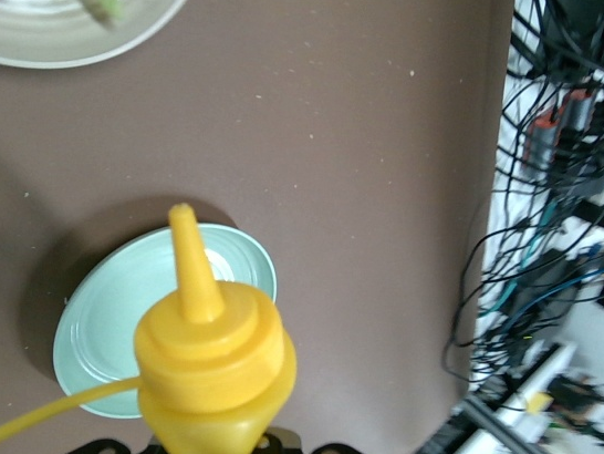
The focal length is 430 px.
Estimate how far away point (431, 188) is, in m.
0.53
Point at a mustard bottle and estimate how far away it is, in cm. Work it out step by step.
Position in the image: (215, 354)
Opposite edges: (135, 344), (291, 389)
Size in the image = sqrt((291 - 135)^2 + (389 - 344)^2) = 162 px
Real size: about 4.0 cm
Distance = focal length * real size / size in the image = 430 * 4.0 / 162 = 10.6 cm
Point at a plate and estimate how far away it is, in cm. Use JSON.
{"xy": [92, 354], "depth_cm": 34.6}
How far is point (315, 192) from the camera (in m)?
0.42
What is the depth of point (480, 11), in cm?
42.2
